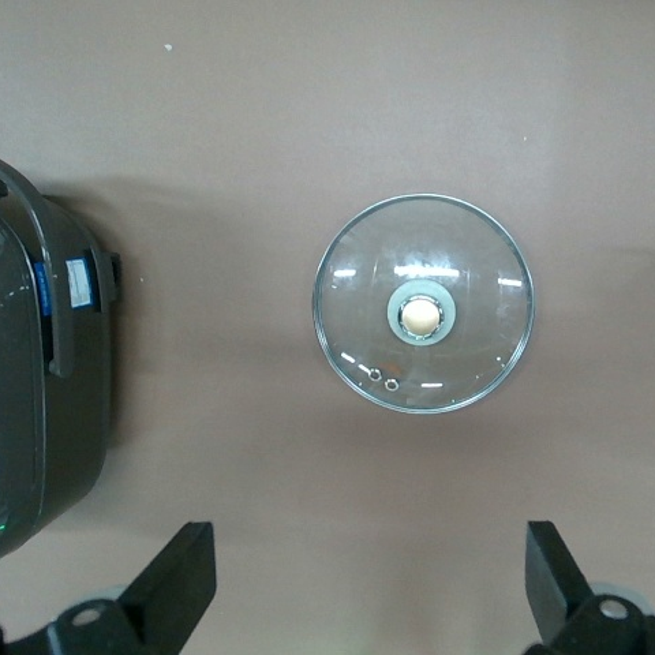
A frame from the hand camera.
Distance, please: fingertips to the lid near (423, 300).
about 37.4 centimeters

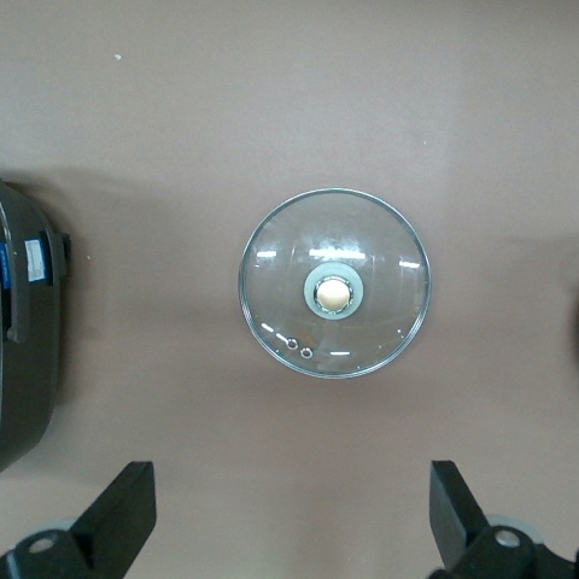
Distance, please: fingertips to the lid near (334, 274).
about 39.8 centimeters

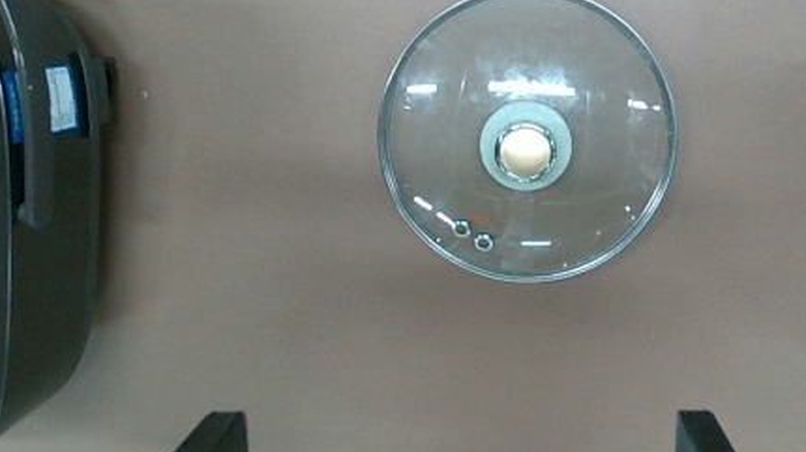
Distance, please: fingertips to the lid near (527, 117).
about 40.2 centimeters

